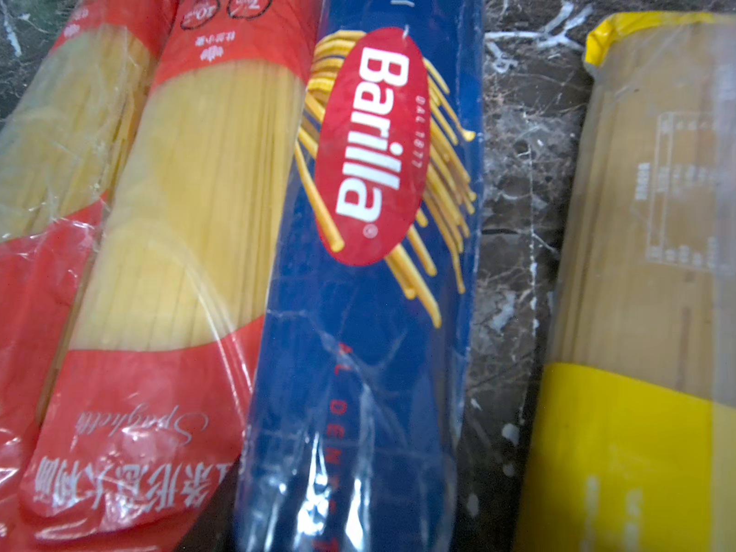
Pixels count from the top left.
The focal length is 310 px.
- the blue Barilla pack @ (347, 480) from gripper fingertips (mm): 41
